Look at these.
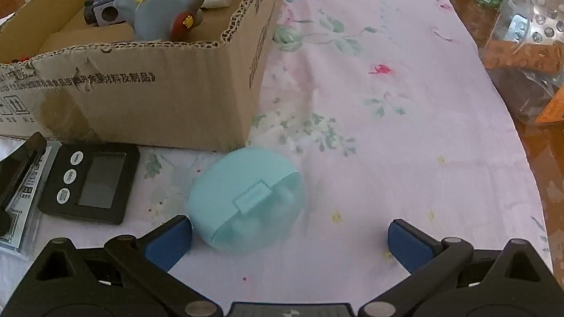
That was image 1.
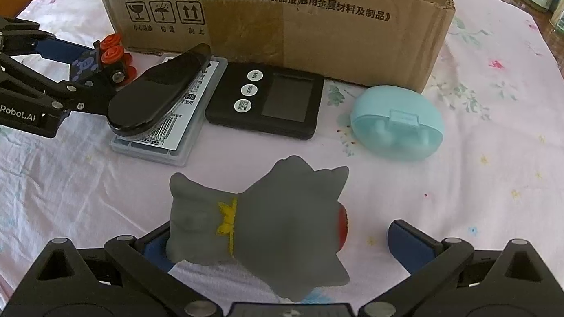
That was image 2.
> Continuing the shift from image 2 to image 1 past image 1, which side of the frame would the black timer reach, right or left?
left
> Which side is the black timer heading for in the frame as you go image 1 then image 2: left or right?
right
